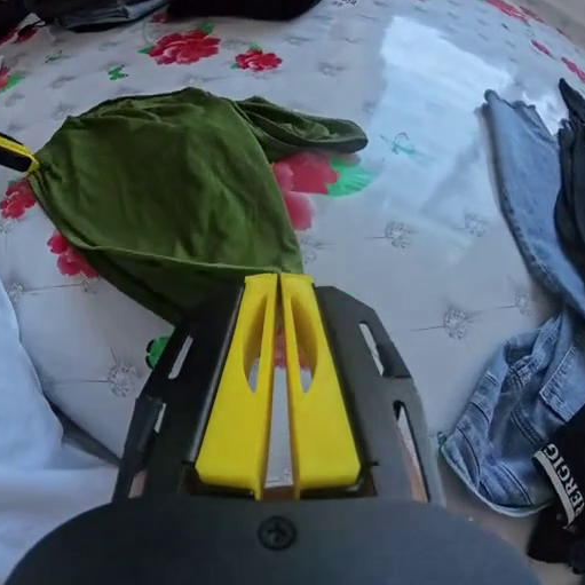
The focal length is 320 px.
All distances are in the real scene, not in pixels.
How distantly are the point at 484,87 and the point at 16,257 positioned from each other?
81.1cm

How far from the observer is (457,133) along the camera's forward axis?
1.372ft

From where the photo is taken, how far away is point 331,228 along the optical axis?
339mm

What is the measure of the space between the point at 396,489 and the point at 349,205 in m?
0.328

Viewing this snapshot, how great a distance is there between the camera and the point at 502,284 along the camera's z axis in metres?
0.338

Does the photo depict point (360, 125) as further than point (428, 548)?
Yes

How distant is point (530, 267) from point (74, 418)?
0.539m

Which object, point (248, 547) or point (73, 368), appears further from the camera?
point (73, 368)

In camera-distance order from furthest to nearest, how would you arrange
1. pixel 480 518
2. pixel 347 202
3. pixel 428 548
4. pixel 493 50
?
pixel 493 50, pixel 347 202, pixel 480 518, pixel 428 548

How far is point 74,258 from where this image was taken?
0.306 m

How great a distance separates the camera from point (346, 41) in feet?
1.597

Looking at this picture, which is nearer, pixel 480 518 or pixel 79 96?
pixel 480 518

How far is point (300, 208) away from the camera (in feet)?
1.129

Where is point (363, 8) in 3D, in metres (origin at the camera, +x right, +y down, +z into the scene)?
(0.182, -0.643, 0.556)

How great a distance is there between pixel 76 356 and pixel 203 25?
0.631 metres

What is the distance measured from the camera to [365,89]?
0.433 metres

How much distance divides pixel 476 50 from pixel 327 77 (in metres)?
0.434

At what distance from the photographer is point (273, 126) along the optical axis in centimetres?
35.1

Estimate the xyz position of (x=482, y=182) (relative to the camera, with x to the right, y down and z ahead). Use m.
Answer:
(0.265, -0.147, 0.388)

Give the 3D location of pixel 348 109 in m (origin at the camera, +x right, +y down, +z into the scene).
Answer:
(0.085, -0.259, 0.413)

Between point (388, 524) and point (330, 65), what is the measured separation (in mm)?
579

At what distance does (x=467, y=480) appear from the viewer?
225 millimetres

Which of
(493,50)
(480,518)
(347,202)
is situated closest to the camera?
(480,518)
